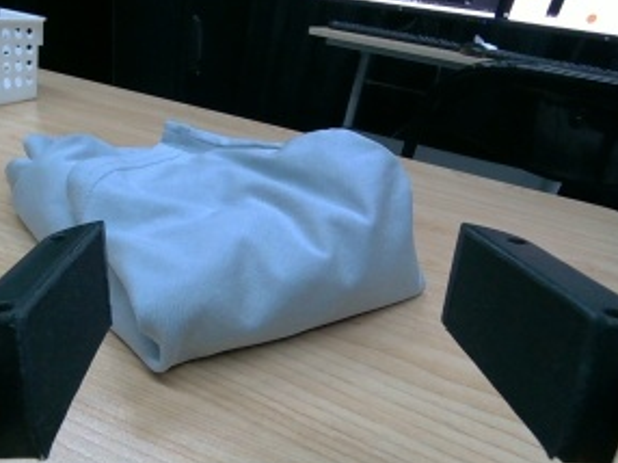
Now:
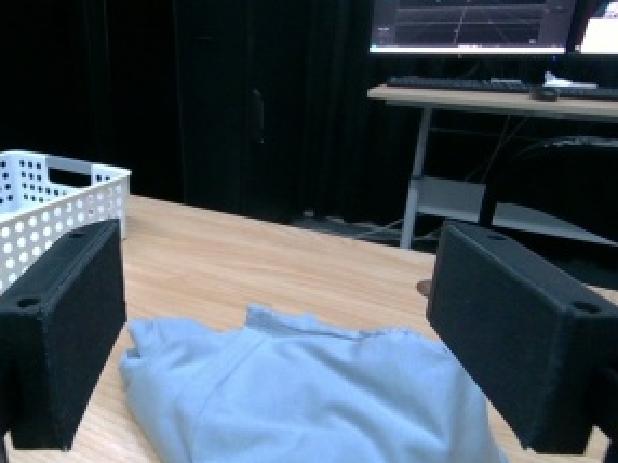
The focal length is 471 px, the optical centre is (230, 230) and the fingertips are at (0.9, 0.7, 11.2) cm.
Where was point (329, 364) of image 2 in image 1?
[250, 163]
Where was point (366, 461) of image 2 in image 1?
[283, 232]
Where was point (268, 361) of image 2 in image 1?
[182, 163]
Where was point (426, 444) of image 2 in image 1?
[350, 218]
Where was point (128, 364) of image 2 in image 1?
[16, 164]
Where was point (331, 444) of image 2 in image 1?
[246, 217]
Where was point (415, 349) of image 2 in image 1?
[346, 138]
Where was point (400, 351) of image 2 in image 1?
[329, 140]
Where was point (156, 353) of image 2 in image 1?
[51, 150]
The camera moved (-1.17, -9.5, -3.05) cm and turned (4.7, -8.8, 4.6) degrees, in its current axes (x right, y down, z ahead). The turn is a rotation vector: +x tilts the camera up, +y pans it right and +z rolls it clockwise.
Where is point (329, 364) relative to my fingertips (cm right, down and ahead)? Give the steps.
Same point in image 1: (250, 163)
Lens distortion: small
Corrected for the turn = (250, 163) rotated by (-4.7, 8.8, -4.6) degrees = (319, 197)
Disparity in y = 197 - 364 = -167 px
Pixels from centre = 197 - 230 = -33 px
Depth = (focal length * move down - pixels from centre * move ahead) / disparity = (471 * (-9.5) - (-33) * (-3.05)) / (-167) = (-4474.5 - 100.65) / (-167) = -4575.15 / (-167) = 27.4 cm
Right of the camera = (x - centre x) * depth / focal length = (329 - 230) * 27.4 / 471 = 5.8 cm
Down from the camera = (y - centre y) * depth / focal length = (364 - 230) * 27.4 / 471 = 7.8 cm
Offset = (right, down, depth) - fingertips = (5.8, 7.8, 27.4) - (0.9, 0.7, 11.2) = (4.9, 7.1, 16.2) cm
Between the fingers? no
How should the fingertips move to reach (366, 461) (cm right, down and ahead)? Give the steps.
Same point in image 1: (283, 232)
Lens distortion: small
Corrected for the turn = (283, 232) rotated by (-4.7, 8.8, -4.6) degrees = (360, 264)
Disparity in y = 264 - 461 = -197 px
Pixels from centre = 264 - 230 = 34 px
Depth = (focal length * move down - pixels from centre * move ahead) / disparity = (471 * (-9.5) - 34 * (-3.05)) / (-197) = (-4474.5 - (-103.7)) / (-197) = -4370.8 / (-197) = 22.2 cm
Right of the camera = (x - centre x) * depth / focal length = (366 - 230) * 22.2 / 471 = 6.4 cm
Down from the camera = (y - centre y) * depth / focal length = (461 - 230) * 22.2 / 471 = 10.9 cm
Offset = (right, down, depth) - fingertips = (6.4, 10.9, 22.2) - (0.9, 0.7, 11.2) = (5.5, 10.2, 11.0) cm
Between the fingers? no
